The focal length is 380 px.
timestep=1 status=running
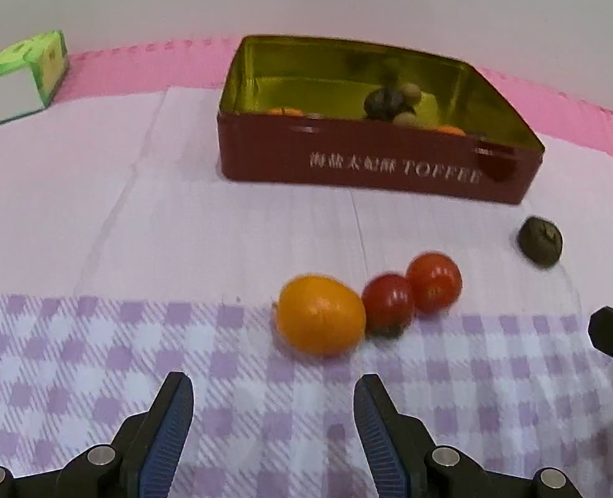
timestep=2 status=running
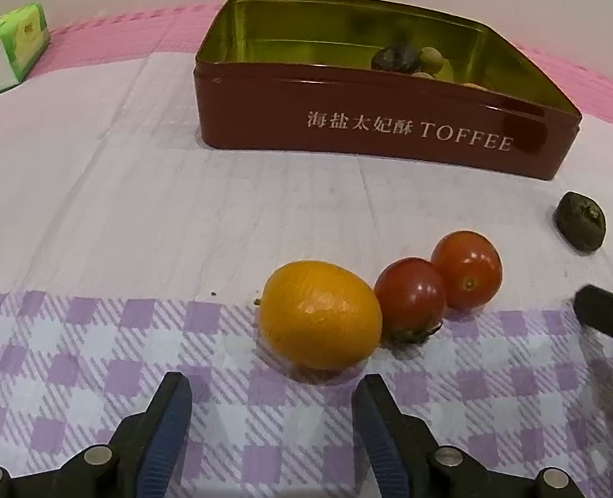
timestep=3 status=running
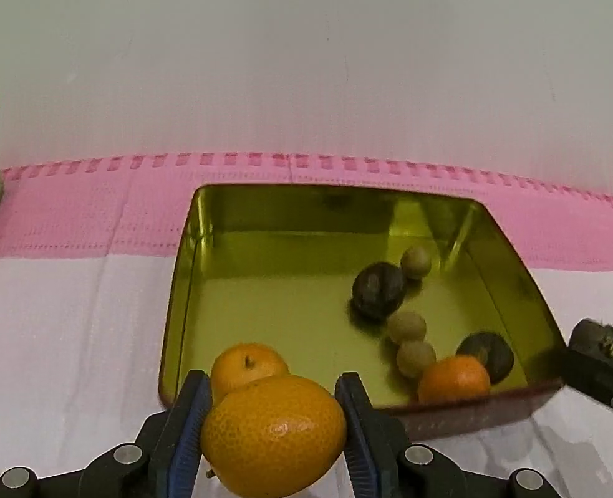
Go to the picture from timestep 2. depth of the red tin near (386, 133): 19.6cm
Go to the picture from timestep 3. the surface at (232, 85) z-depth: 35.6cm
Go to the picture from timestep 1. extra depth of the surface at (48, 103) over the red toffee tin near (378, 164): 8.3cm
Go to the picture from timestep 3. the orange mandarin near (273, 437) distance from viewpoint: 8.3cm
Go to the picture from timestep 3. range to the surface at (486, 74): 36.5cm
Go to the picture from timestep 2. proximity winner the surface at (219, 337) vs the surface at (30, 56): The surface at (219, 337)
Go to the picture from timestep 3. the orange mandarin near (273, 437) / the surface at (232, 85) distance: 35.0cm
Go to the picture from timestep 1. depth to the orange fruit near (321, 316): 15.5cm
